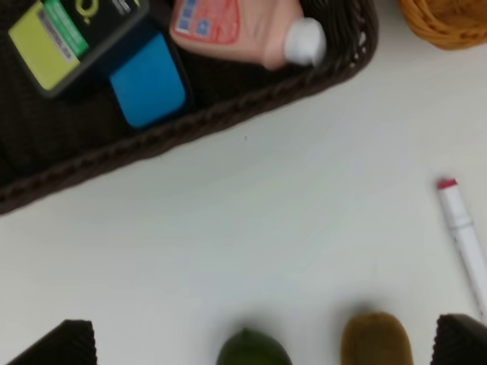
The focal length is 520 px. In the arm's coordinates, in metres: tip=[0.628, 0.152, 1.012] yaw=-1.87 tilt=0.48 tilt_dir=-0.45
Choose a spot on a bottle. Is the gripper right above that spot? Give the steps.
Bottle: at (268, 33)
Going straight down, the gripper lands at: (226, 272)
Gap right in the image ≈ 0.022 m
Gap up in the image ≈ 0.145 m
Image right, in the arm's axes = (cos(yaw), sin(yaw)) = (cos(-1.87), sin(-1.87)) = (-0.295, -0.956)
Image up, in the arm's axes = (-sin(yaw), cos(yaw)) = (0.956, -0.295)
Move = gap right · image right + gap up · image up = 0.022 · (-0.295, -0.956) + 0.145 · (0.956, -0.295) = (0.132, -0.064) m
New position = tip + move = (0.628, 0.152) + (0.132, -0.064) = (0.760, 0.088) m
Distance to move = √(0.132² + (-0.064)²) = 0.147 m
Lined up (within 0.02 m)? 0.147 ≥ 0.02, so no
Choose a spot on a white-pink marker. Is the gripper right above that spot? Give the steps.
White-pink marker: at (460, 221)
Going straight down, the gripper lands at: (226, 272)
Gap right in the image ≈ 0.180 m
Gap up in the image ≈ 0.038 m
Image right, in the arm's axes = (cos(yaw), sin(yaw)) = (cos(-1.87), sin(-1.87)) = (-0.295, -0.956)
Image up, in the arm's axes = (-sin(yaw), cos(yaw)) = (0.956, -0.295)
Move = gap right · image right + gap up · image up = 0.180 · (-0.295, -0.956) + 0.038 · (0.956, -0.295) = (-0.017, -0.183) m
New position = tip + move = (0.628, 0.152) + (-0.017, -0.183) = (0.611, -0.031) m
Distance to move = √((-0.017)² + (-0.183)²) = 0.184 m
Lined up (within 0.02 m)? 0.184 ≥ 0.02, so no
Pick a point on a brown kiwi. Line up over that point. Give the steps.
Brown kiwi: at (376, 350)
Going straight down, the gripper lands at: (226, 272)
Gap right in the image ≈ 0.102 m
Gap up in the image ≈ -0.052 m
Image right, in the arm's axes = (cos(yaw), sin(yaw)) = (cos(-1.87), sin(-1.87)) = (-0.295, -0.956)
Image up, in the arm's axes = (-sin(yaw), cos(yaw)) = (0.956, -0.295)
Move = gap right · image right + gap up · image up = 0.102 · (-0.295, -0.956) + (-0.052) · (0.956, -0.295) = (-0.080, -0.082) m
New position = tip + move = (0.628, 0.152) + (-0.080, -0.082) = (0.548, 0.070) m
Distance to move = √((-0.080)² + (-0.082)²) = 0.115 m
Lined up before the move (within 0.02 m)? 0.115 ≥ 0.02, so no
